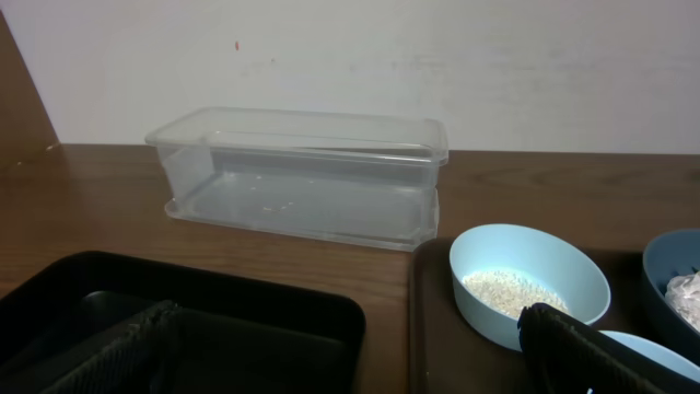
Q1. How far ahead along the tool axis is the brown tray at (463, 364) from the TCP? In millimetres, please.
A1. 110 mm

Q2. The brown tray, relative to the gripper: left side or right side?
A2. right

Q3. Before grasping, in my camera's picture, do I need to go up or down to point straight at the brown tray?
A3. down

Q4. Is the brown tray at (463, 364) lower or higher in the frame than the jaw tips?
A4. lower

